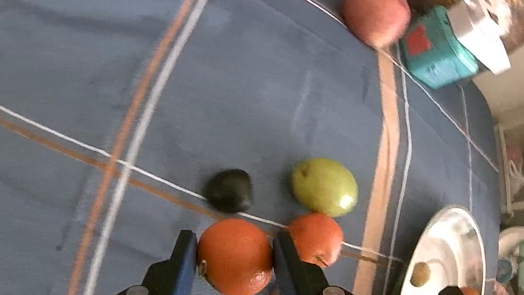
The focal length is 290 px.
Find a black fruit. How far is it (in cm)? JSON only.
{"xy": [227, 190], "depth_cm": 16.8}
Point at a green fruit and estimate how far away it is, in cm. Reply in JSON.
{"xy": [324, 186], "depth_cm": 17.9}
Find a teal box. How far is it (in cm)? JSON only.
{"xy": [437, 58], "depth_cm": 27.0}
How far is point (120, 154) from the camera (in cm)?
16.4
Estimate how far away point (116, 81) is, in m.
0.172
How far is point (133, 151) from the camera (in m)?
0.167
